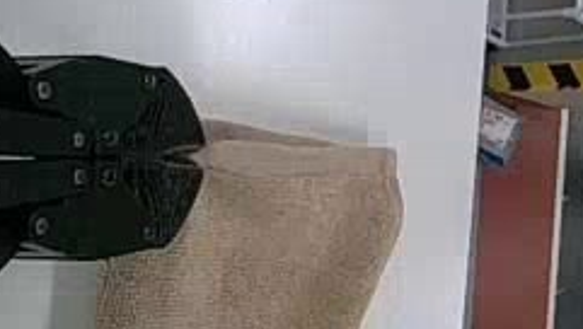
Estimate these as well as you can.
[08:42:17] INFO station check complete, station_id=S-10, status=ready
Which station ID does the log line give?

S-10

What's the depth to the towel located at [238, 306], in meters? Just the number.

0.26

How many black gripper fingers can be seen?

Two black gripper fingers can be seen.

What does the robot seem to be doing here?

It seems to be gripping or handling a piece of cloth on a table.

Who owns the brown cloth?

I can't tell from the photo who owns it.

